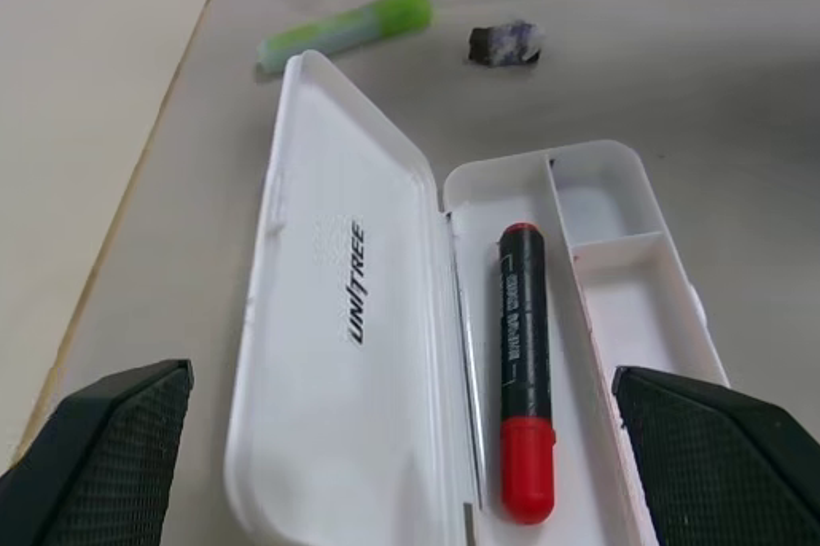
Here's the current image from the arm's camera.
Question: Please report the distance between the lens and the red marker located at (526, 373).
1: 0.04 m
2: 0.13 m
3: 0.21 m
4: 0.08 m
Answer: 3: 0.21 m

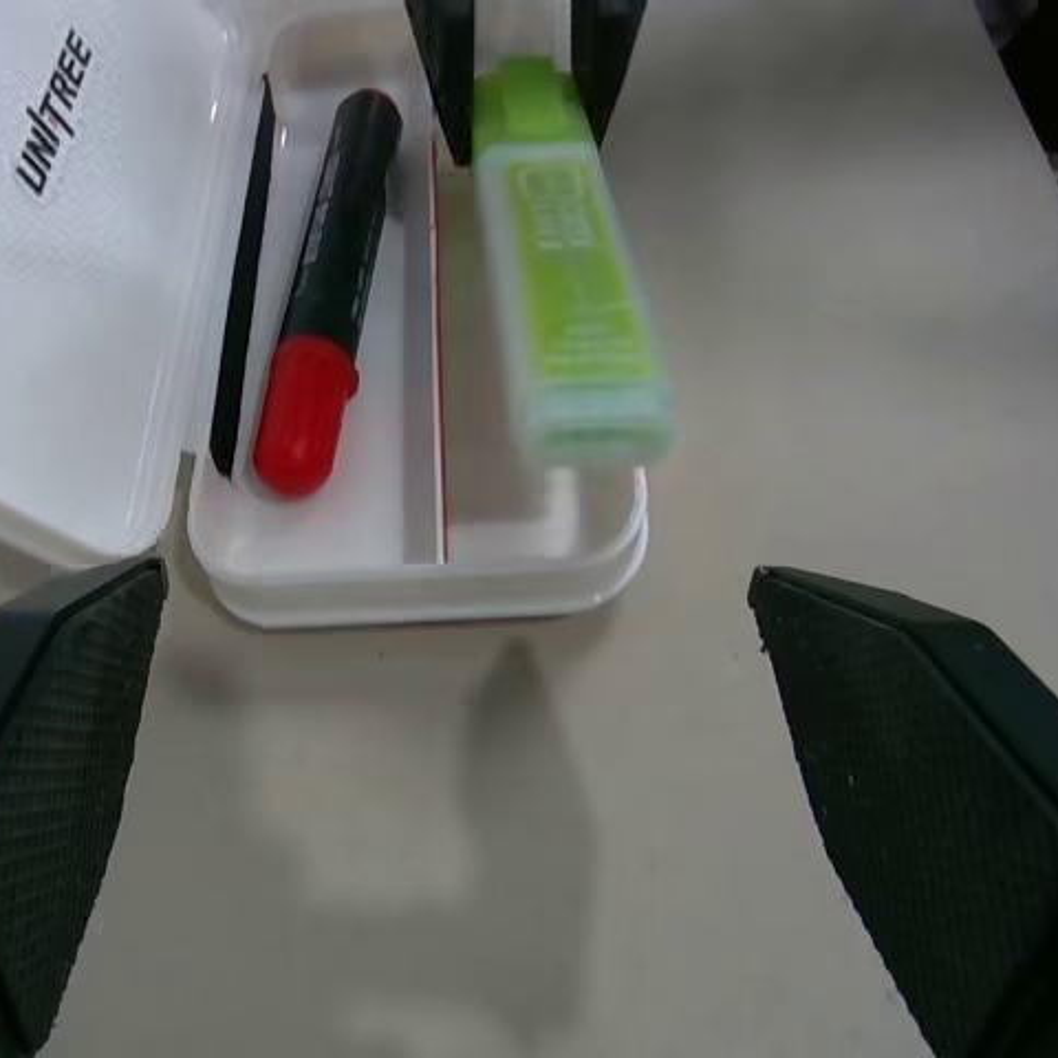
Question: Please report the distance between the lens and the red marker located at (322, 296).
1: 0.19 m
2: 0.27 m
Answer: 1: 0.19 m

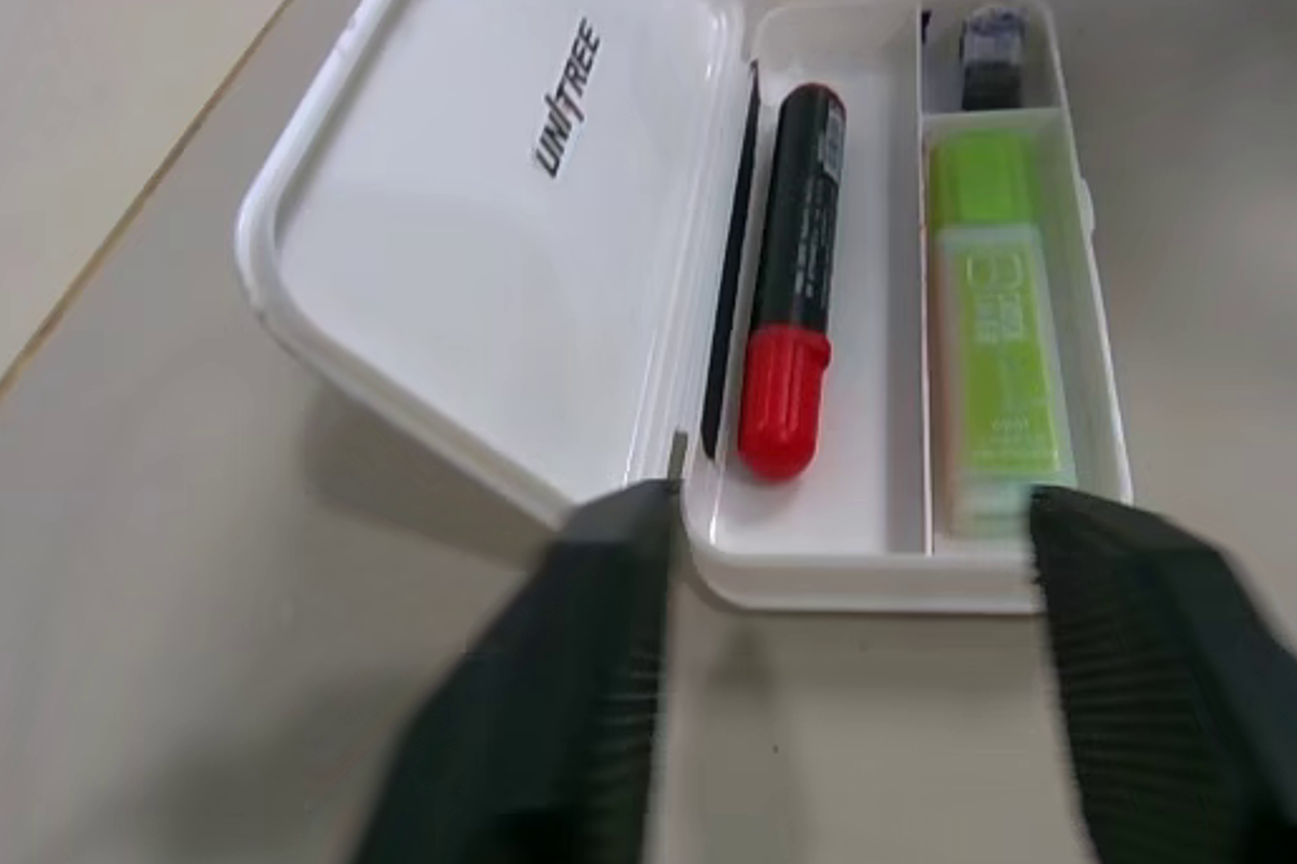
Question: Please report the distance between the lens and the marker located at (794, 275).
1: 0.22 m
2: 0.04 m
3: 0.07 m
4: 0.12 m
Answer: 1: 0.22 m

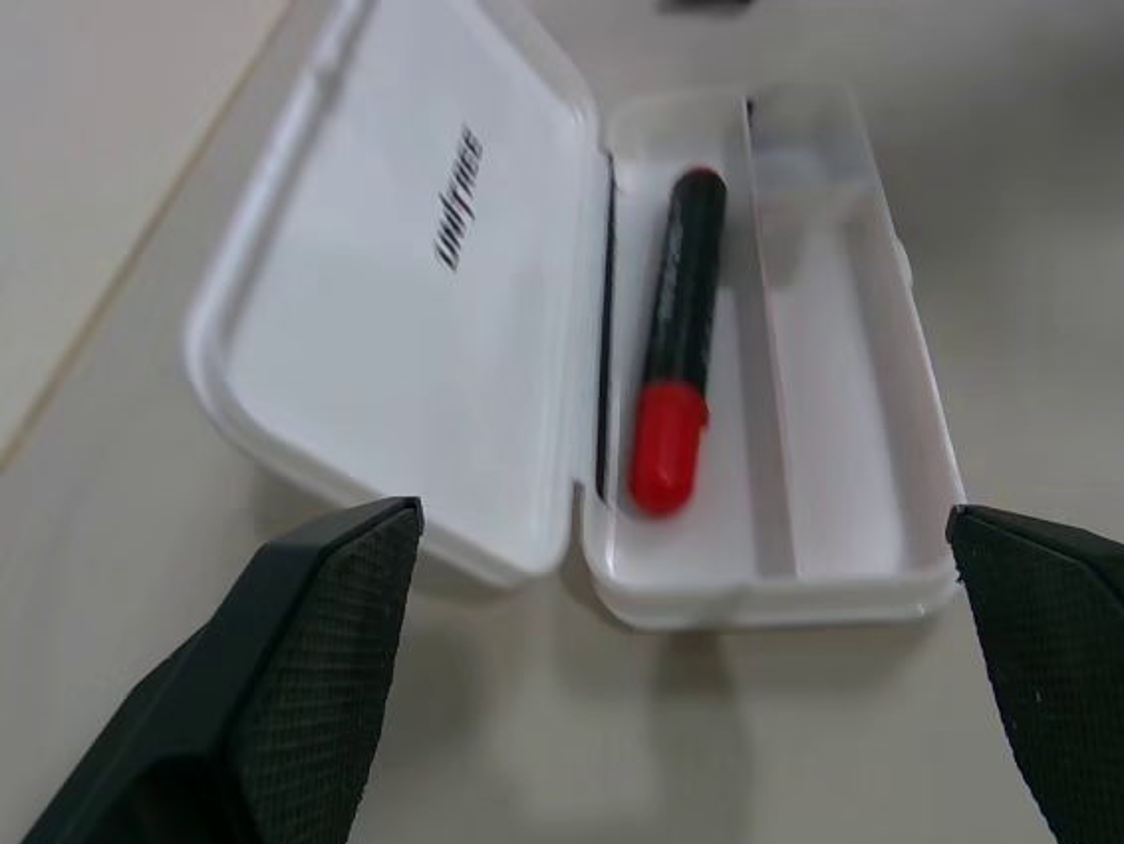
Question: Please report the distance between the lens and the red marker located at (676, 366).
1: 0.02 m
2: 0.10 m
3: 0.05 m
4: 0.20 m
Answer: 4: 0.20 m

